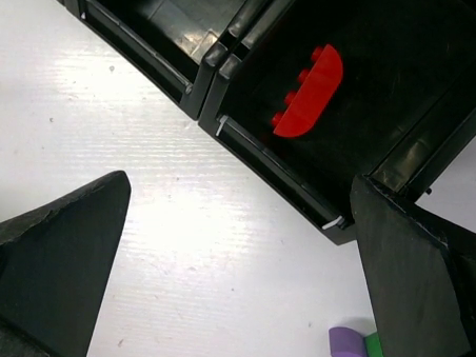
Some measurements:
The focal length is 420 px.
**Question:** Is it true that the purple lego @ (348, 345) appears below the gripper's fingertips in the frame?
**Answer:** Yes.

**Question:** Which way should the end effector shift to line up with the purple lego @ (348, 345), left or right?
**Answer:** Right.

